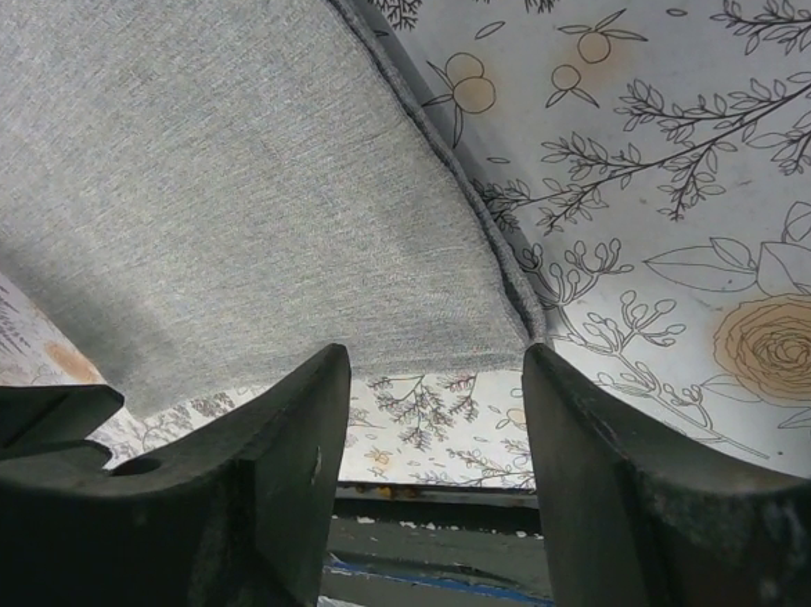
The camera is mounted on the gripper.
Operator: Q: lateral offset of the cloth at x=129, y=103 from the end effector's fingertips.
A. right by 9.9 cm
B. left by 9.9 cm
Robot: B
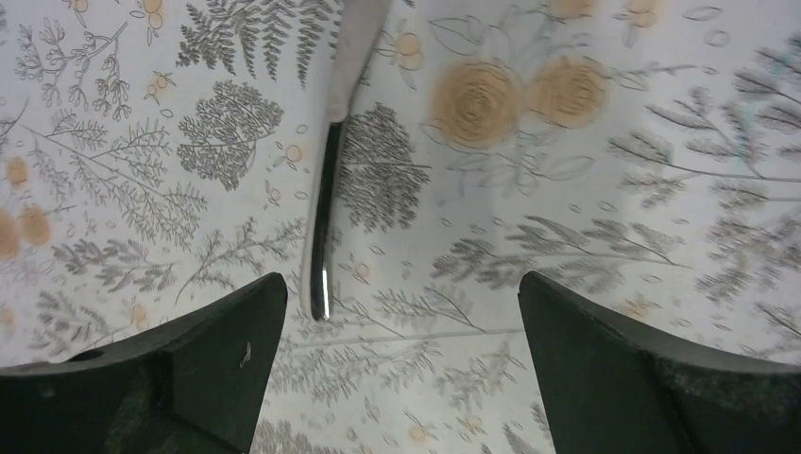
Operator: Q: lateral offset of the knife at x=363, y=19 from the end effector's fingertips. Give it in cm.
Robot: left by 1.9 cm
